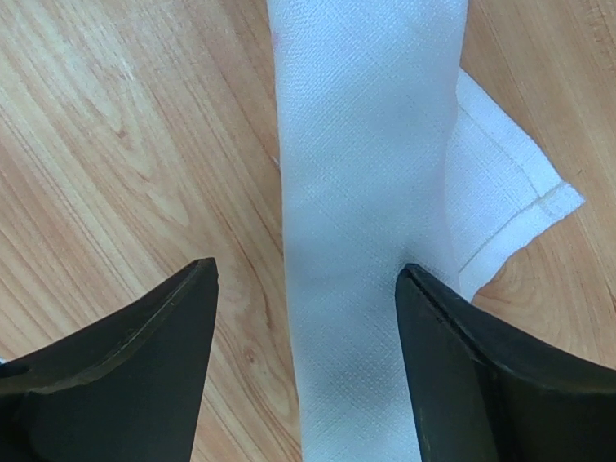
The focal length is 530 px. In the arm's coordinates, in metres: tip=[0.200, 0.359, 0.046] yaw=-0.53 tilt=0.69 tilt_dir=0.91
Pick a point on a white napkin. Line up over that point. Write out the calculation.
White napkin: at (422, 184)
Spot straight below the gripper: (304, 270)
Offset right in the picture: about 0.034 m
Offset up in the picture: about 0.025 m
Picture right, in the arm's axes = (cos(yaw), sin(yaw)) = (cos(-0.53), sin(-0.53)) = (0.863, -0.506)
Picture up, in the arm's axes = (-sin(yaw), cos(yaw)) = (0.506, 0.863)
Move = offset right * picture right + offset up * picture up = 0.034 * (0.863, -0.506) + 0.025 * (0.506, 0.863) = (0.042, 0.004) m
New position = tip + move = (0.200, 0.359) + (0.042, 0.004) = (0.242, 0.363) m
Length of the move = sqrt(0.042^2 + 0.004^2) = 0.042 m
Lined up to begin with (within 0.02 m)? 0.042 >= 0.02, so no
